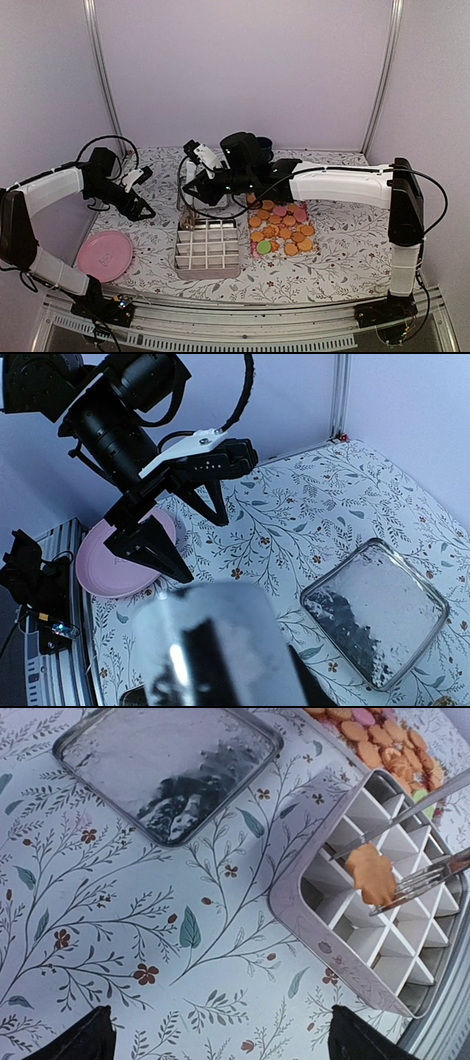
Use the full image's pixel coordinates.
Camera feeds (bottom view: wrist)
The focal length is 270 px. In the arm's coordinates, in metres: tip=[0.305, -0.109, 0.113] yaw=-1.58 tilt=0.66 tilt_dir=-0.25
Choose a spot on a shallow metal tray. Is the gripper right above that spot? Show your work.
Shallow metal tray: at (169, 770)
Spot straight below the gripper: (197, 982)
Error right in the image ≈ -0.030 m
Error up in the image ≈ 0.189 m
Image right, in the arm's axes = (cos(yaw), sin(yaw)) = (cos(-1.58), sin(-1.58)) = (-0.009, -1.000)
Image up, in the arm's axes = (-sin(yaw), cos(yaw)) = (1.000, -0.009)
Move = error right × image right + error up × image up = -0.030 × (-0.009, -1.000) + 0.189 × (1.000, -0.009) = (0.189, 0.028) m
Target = tip + move = (0.305, -0.109) + (0.189, 0.028) = (0.494, -0.081) m
Distance to move = √(0.189² + 0.028²) = 0.191 m
Lined up (within 0.02 m)? 0.191 ≥ 0.02, so no
